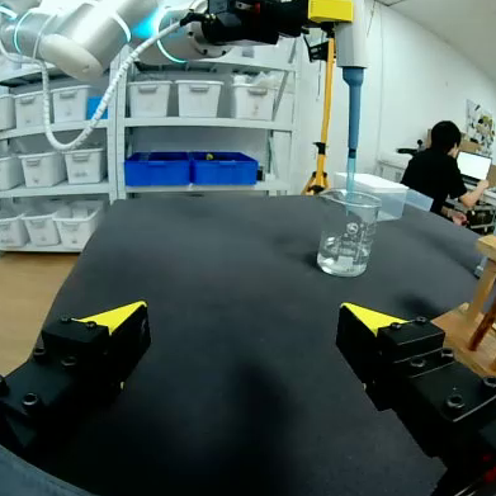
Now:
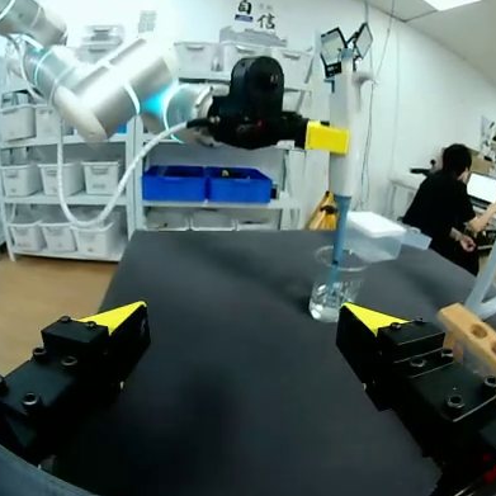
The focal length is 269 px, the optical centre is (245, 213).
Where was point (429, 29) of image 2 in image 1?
[413, 13]
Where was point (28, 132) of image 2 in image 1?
[8, 123]
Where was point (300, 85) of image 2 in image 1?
[283, 65]
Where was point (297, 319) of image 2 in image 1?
[306, 273]
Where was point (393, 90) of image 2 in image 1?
[378, 72]
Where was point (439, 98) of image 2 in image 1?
[424, 80]
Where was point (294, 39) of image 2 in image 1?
hidden
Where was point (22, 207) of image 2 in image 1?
[4, 201]
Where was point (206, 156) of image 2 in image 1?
[189, 140]
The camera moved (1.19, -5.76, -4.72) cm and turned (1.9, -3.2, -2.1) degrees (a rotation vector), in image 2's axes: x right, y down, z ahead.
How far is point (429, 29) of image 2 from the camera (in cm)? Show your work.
In image 1: (413, 13)
Lens distortion: too large to triangulate
Estimated depth ≈ 203.4 cm
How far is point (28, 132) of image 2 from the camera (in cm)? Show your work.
In image 1: (8, 123)
Lens distortion: too large to triangulate
Estimated depth ≈ 135.9 cm
